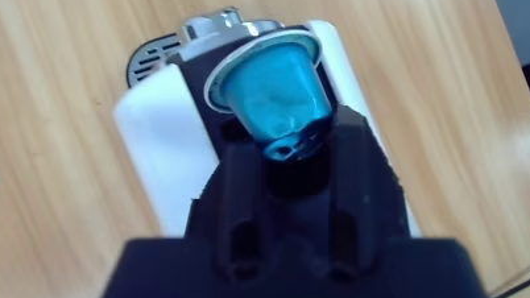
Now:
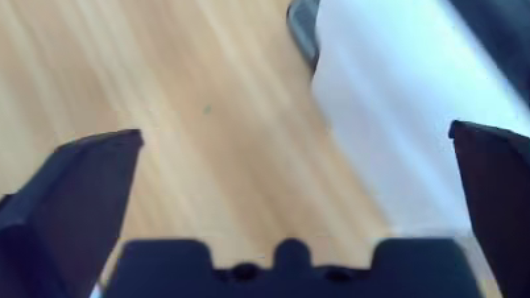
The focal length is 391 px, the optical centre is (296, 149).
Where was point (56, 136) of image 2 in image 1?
out of view
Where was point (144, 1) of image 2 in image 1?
out of view
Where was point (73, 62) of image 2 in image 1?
out of view
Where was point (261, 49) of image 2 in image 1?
[89, 100]
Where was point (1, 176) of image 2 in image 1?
out of view
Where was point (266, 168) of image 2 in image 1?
[70, 267]
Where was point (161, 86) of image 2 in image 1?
out of view
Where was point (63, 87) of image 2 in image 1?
out of view
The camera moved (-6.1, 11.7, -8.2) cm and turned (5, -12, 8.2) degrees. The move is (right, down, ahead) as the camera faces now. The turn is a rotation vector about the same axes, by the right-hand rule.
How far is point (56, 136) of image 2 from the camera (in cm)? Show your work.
Match in image 1: out of view, so can't triangulate
Estimated depth ≈ 39.1 cm
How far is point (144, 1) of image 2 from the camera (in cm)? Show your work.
Match in image 1: out of view, so can't triangulate
Estimated depth ≈ 42.7 cm
